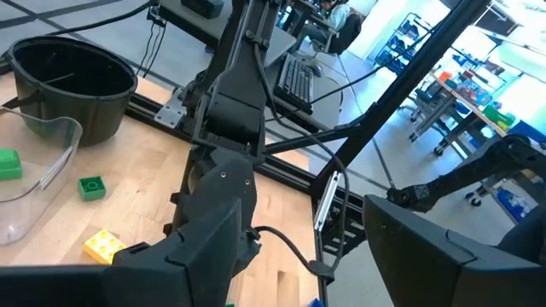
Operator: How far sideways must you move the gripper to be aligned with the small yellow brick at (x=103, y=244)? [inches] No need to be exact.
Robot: 10 in left.
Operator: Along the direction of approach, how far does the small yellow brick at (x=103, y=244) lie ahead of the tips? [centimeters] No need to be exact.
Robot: 23 cm.
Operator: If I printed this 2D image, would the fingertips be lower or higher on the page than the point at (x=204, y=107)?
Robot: Lower.
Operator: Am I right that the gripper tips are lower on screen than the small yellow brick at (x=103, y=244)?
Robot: No.
